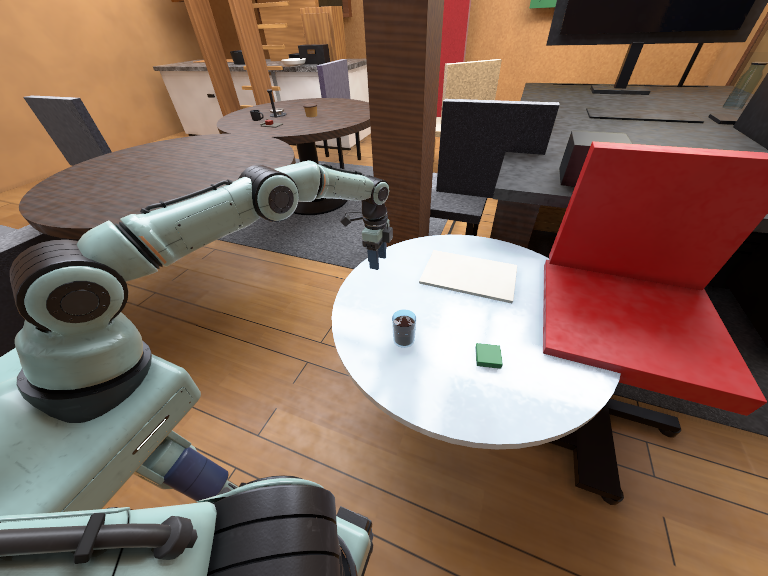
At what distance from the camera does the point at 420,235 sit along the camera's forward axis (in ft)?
5.33

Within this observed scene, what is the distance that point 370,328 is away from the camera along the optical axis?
1.03 meters

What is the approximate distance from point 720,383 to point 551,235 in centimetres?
170.6

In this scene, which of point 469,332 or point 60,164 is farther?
point 60,164

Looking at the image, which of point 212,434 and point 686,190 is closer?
point 686,190

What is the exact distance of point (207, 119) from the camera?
14.827 ft

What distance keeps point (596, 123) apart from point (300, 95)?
10.720 feet

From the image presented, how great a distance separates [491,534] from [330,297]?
1357 mm

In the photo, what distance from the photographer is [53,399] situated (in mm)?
428

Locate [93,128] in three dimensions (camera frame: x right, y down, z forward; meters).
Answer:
(-2.045, -1.123, 2.191)

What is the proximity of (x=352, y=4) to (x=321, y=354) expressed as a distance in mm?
5005

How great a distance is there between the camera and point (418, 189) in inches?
55.99

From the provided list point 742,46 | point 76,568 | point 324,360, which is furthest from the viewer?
point 742,46

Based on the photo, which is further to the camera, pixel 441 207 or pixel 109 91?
pixel 109 91

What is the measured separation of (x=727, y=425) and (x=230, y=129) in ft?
10.18

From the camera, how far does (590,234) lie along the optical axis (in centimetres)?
107.9

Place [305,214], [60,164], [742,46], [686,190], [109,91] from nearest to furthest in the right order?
[686,190] < [305,214] < [742,46] < [60,164] < [109,91]

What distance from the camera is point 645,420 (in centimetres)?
122.5

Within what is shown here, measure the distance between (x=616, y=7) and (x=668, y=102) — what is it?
0.81 metres

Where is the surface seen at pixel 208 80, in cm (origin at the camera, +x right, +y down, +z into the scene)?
(-232.5, -274.9, 412.3)

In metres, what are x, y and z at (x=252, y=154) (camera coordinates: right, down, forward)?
(-0.737, -0.748, 1.744)

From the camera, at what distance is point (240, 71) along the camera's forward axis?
3833 millimetres

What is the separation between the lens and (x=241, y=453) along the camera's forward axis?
1245 mm
